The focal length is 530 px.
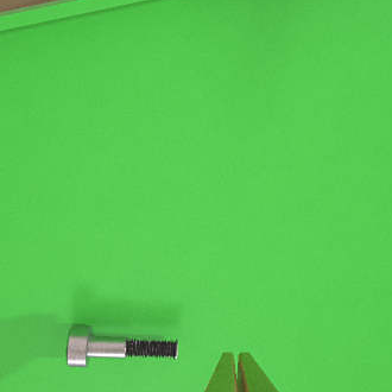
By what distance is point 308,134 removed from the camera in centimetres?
12.9

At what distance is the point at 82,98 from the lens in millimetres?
124

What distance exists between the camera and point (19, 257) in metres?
0.143

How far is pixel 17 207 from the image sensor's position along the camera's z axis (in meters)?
0.136

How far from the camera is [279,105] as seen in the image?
0.413 ft

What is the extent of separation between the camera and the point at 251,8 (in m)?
0.116

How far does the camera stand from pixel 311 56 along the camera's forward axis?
0.121 metres

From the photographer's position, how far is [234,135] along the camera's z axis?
12.9cm

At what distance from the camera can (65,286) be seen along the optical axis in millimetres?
147

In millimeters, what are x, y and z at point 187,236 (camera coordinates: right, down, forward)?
(-2, 11, 141)
